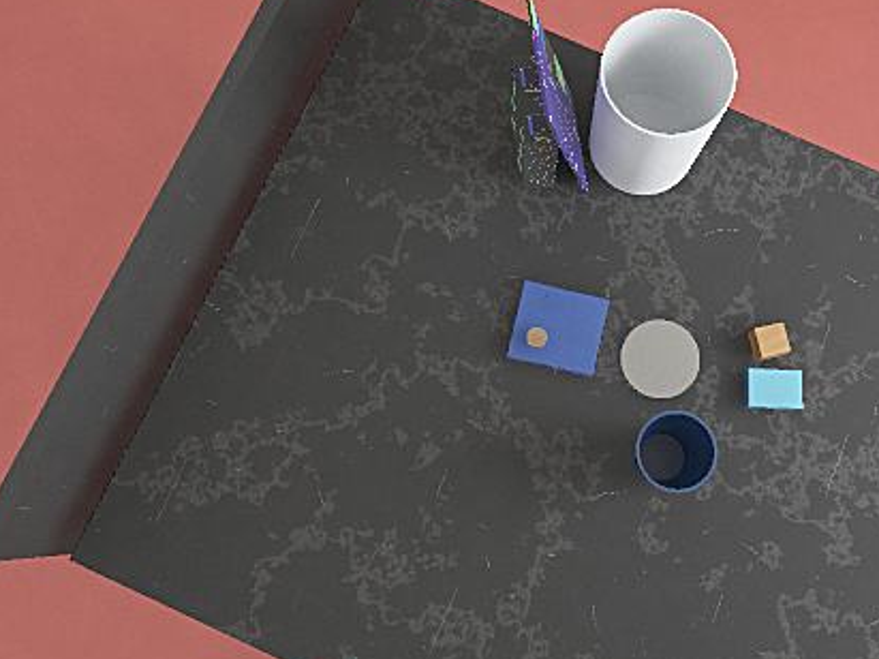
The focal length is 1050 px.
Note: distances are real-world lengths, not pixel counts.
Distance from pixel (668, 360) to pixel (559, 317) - 128 mm
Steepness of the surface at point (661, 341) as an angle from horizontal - 0 degrees
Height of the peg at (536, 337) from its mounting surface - 9 mm
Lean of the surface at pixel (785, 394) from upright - 89 degrees
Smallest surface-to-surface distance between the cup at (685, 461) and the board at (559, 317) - 83 mm
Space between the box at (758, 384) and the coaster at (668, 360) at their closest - 50 mm
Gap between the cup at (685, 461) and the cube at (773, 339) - 117 mm
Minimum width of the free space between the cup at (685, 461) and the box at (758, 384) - 76 mm
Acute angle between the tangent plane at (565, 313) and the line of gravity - 90 degrees
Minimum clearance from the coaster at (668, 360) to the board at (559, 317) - 26 mm
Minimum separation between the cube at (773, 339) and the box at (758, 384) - 11 mm
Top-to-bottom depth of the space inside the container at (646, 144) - 190 mm
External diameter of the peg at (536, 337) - 22 mm
